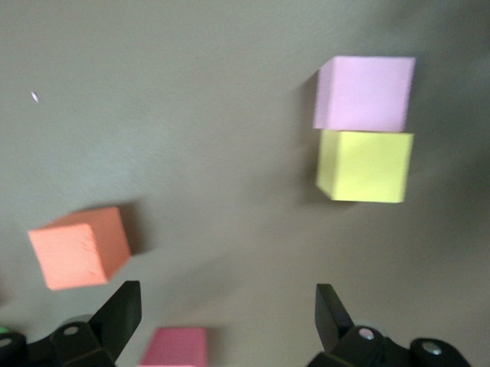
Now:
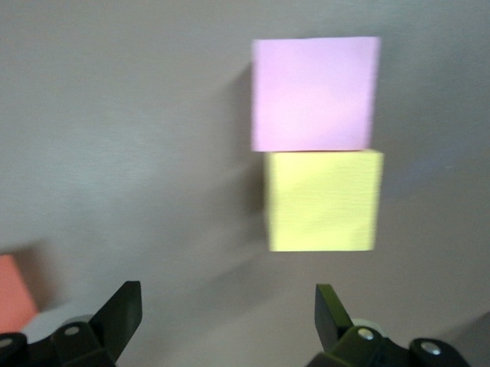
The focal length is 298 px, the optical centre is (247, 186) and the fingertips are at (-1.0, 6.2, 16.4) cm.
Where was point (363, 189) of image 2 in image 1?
[397, 159]
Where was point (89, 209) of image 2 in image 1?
[184, 173]
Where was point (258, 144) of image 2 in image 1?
[330, 124]
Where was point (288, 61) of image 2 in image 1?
[354, 71]
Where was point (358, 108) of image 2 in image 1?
[398, 104]
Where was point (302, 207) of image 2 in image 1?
[355, 169]
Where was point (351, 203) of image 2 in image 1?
[389, 168]
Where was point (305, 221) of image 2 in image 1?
[356, 179]
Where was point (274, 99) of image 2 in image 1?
[343, 95]
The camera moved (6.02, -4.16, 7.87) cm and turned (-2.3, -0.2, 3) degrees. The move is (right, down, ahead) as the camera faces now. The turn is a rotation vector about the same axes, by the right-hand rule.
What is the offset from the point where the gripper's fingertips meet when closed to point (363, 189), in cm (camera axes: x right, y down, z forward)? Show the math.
Match in image 1: (397, 159)
Lens distortion: small
With the camera's turn undone = (397, 159) rotated by (2.3, 0.2, -3) degrees = (397, 139)
Shift in y = 139 - 189 = -50 px
Pixels from centre = 139 - 186 = -47 px
Depth = (focal length * move down - pixels from centre * move ahead) / shift = (298 * (-4.16) - (-47) * 7.87) / (-50) = (-1239.68 - (-369.89)) / (-50) = -869.79 / (-50) = 17.4 cm
Right of the camera = (x - centre x) * depth / focal length = (363 - 247) * 17.4 / 298 = 6.8 cm
Down from the camera = (y - centre y) * depth / focal length = (189 - 186) * 17.4 / 298 = 0.2 cm
Offset = (right, down, depth) - fingertips = (6.8, 0.2, 17.4) - (-1.0, 6.2, 16.4) = (7.8, -6.0, 1.0) cm
Between the fingers? no
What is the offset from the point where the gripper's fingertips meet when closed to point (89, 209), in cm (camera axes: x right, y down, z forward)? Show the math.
Match in image 1: (184, 173)
Lens distortion: small
With the camera's turn undone = (184, 173) rotated by (2.3, 0.2, -3) degrees = (184, 164)
Shift in x = 184 - 89 = 95 px
Pixels from centre = 184 - 247 = -63 px
Depth = (focal length * move right - pixels from centre * move ahead) / shift = (298 * 6.02 - (-63) * 7.87) / 95 = (1793.96 - (-495.81)) / 95 = 2289.77 / 95 = 24.1 cm
Right of the camera = (x - centre x) * depth / focal length = (89 - 247) * 24.1 / 298 = -12.8 cm
Down from the camera = (y - centre y) * depth / focal length = (209 - 186) * 24.1 / 298 = 1.9 cm
Offset = (right, down, depth) - fingertips = (-12.8, 1.9, 24.1) - (-1.0, 6.2, 16.4) = (-11.8, -4.3, 7.7) cm
Between the fingers? no
